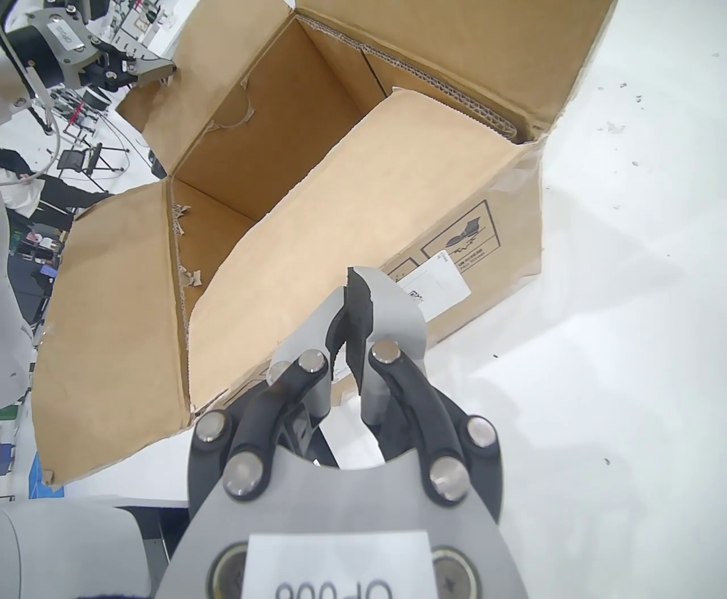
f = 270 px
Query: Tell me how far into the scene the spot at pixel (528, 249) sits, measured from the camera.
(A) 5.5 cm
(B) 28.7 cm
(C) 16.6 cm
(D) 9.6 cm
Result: C
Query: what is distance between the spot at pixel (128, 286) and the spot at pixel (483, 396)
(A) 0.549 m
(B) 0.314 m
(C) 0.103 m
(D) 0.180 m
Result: B
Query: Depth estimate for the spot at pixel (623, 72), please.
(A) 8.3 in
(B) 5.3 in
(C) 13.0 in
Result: A
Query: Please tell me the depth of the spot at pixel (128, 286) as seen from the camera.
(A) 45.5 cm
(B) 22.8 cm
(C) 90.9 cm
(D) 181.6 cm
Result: B
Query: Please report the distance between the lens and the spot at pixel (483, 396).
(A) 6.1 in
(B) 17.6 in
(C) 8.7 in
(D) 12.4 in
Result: C
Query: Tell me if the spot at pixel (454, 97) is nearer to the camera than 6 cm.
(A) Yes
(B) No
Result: B
